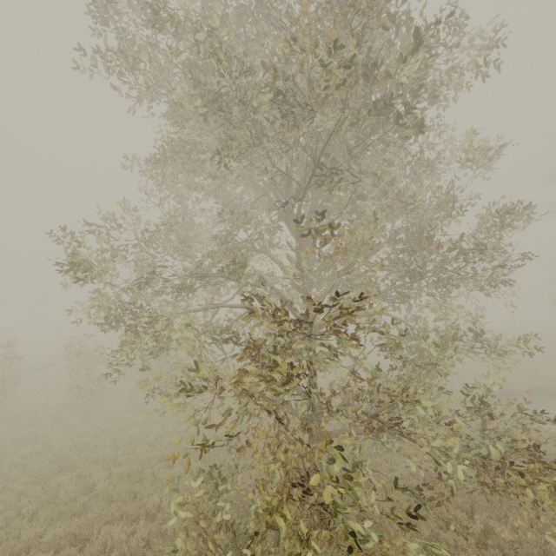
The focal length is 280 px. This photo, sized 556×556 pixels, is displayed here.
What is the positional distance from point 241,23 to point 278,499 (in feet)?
27.2

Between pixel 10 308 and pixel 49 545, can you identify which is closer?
pixel 49 545

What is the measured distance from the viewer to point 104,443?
491 inches

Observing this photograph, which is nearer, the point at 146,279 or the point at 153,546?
the point at 146,279

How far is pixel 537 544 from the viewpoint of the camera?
6.81m

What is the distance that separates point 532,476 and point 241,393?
15.1ft

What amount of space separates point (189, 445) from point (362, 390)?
9819mm

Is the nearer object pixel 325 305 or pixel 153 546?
pixel 325 305

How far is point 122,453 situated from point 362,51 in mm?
14853

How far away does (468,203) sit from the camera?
786 centimetres

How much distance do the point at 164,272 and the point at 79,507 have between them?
803 cm

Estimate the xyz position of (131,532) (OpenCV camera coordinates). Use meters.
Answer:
(-4.09, 7.10, 7.77)

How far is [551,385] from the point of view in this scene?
56.0 feet

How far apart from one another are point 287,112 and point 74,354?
17.5 meters

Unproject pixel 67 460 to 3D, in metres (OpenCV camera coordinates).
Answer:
(-8.09, 7.03, 10.68)

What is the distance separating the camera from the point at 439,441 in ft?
15.1

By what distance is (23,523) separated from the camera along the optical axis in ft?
26.3

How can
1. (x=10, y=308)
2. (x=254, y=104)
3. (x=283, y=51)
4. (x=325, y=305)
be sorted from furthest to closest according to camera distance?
(x=10, y=308)
(x=254, y=104)
(x=283, y=51)
(x=325, y=305)

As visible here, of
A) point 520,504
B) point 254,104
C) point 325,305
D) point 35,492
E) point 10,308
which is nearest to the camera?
point 325,305

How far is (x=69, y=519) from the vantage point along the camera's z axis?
7.94 meters

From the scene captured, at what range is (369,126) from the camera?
6703 mm

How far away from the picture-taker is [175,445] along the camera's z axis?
11188 mm
